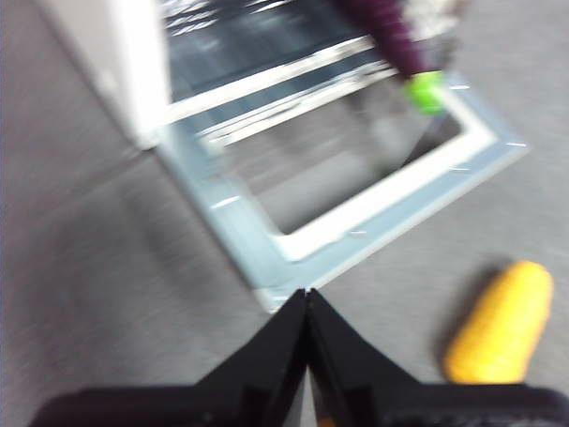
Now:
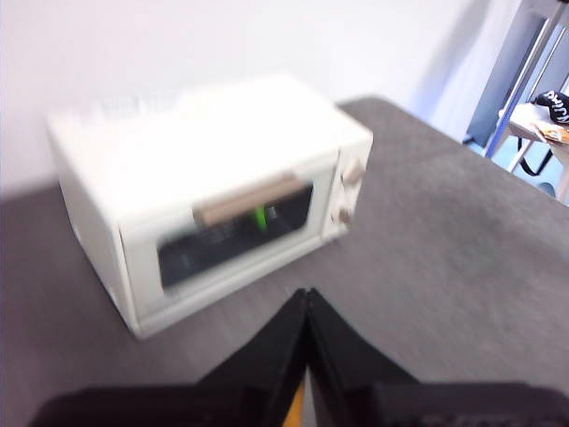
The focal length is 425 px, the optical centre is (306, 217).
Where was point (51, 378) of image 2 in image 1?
[21, 204]
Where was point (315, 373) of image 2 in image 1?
on the gripper
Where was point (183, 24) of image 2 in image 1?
out of view
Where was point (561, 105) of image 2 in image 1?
out of view
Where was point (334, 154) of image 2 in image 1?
out of view
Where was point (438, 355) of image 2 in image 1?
[560, 222]
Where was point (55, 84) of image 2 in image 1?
out of view
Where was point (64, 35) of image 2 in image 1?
out of view
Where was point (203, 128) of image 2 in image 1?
out of view
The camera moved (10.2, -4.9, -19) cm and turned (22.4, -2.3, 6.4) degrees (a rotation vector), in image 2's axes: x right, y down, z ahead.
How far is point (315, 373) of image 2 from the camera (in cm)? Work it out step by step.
Match in image 1: it moves with the camera, so can't triangulate
Depth by eye ≈ 10.8 cm
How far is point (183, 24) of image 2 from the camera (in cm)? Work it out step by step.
Match in image 1: out of view, so can't triangulate
Depth by eye ≈ 73.9 cm
